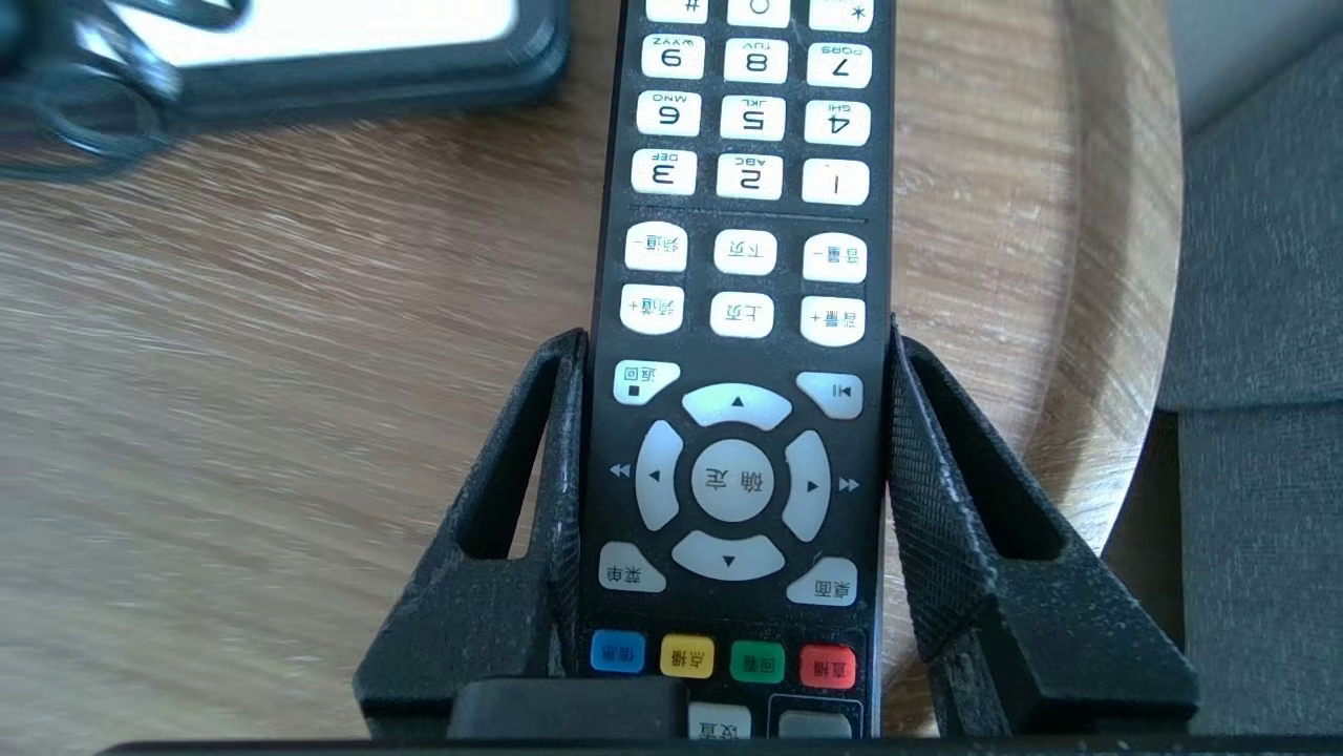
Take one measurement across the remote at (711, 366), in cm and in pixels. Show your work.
True size ≈ 4.2 cm
Endpoints: (587, 364), (885, 371)
Size in the image = √((885 − 587)² + (371 − 364)²) = 298 px
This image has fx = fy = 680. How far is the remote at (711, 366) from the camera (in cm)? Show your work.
Distance = focal length × true size / size in the image = 680 × 4.2 / 298 = 9.6 cm
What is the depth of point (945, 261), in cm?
16.1
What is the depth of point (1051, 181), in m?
0.16
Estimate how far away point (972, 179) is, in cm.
16.4
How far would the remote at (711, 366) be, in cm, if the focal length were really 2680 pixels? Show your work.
Distance = focal length × true size / size in the image = 2680 × 4.2 / 298 = 37.8 cm
